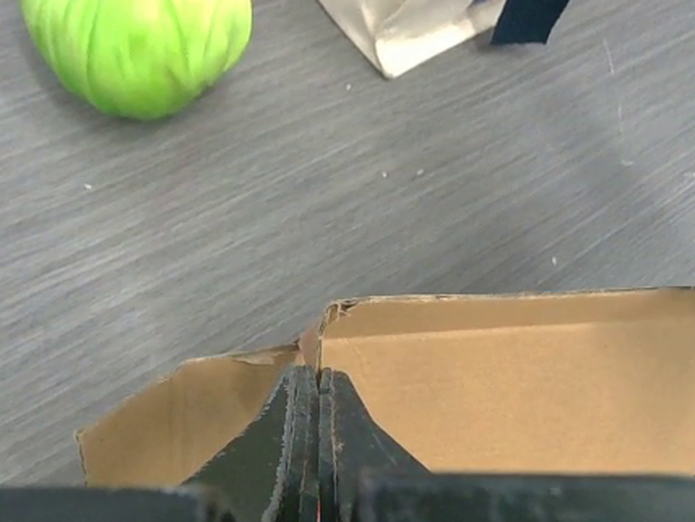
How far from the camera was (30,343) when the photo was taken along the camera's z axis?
0.270 meters

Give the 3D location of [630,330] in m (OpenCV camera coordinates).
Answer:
(0.091, 0.023, 0.205)

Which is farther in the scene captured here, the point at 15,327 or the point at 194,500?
the point at 15,327

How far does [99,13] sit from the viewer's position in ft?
0.846

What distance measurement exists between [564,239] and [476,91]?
10.4 centimetres

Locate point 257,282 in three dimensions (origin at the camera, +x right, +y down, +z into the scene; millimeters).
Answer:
(-44, 11, 309)

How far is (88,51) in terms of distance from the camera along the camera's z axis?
0.263 meters

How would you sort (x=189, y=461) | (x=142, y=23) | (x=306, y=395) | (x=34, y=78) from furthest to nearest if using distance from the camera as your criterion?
(x=34, y=78) > (x=142, y=23) > (x=189, y=461) > (x=306, y=395)

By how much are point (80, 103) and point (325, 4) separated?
0.498 ft

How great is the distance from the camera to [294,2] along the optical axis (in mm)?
383

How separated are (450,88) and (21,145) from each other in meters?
0.238

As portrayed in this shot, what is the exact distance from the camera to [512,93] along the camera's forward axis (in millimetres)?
402

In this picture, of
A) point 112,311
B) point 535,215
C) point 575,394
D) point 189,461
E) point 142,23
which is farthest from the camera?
point 535,215

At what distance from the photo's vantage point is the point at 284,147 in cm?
34.3

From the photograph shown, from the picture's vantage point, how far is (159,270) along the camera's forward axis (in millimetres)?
299

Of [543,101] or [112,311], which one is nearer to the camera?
[112,311]

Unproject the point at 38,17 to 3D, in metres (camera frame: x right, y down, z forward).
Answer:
(-0.129, -0.101, 0.268)

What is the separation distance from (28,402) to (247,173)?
0.495 feet

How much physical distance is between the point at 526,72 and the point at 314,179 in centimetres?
16.7

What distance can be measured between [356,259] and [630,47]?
0.871 ft

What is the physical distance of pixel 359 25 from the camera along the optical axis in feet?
1.210

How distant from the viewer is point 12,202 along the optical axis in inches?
11.48

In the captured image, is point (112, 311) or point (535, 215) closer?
point (112, 311)
